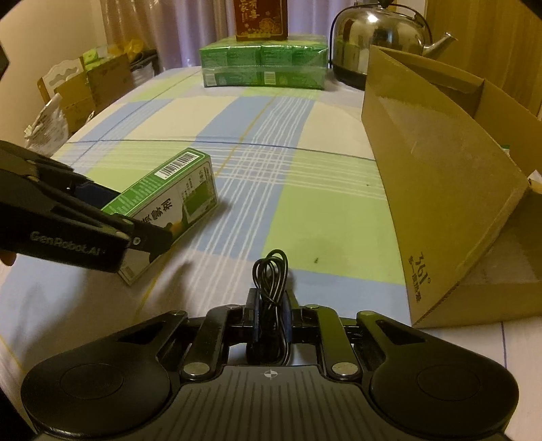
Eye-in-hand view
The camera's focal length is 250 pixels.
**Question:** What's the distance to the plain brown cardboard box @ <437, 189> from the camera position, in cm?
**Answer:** approximately 13.1 centimetres

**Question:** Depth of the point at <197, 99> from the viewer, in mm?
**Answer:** approximately 437 millimetres

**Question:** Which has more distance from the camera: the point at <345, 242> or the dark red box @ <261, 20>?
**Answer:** the dark red box @ <261, 20>

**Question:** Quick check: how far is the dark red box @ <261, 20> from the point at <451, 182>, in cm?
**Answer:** approximately 51.7 centimetres

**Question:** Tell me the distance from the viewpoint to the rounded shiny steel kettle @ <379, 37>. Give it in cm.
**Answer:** approximately 37.7 centimetres

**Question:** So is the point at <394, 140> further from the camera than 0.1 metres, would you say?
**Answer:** yes

